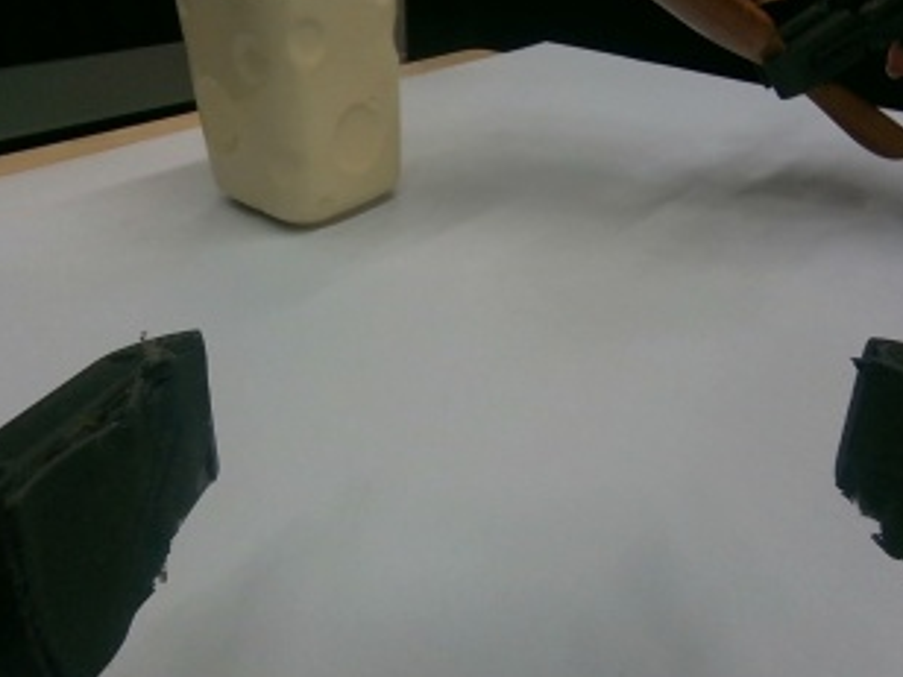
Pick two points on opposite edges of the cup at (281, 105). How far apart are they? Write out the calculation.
True span ≈ 9.9 cm
Endpoints: (197, 105), (400, 105)
Span in the image = 400 − 197 = 203 px
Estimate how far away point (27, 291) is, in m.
0.27
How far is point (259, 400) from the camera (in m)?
0.22
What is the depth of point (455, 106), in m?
0.50
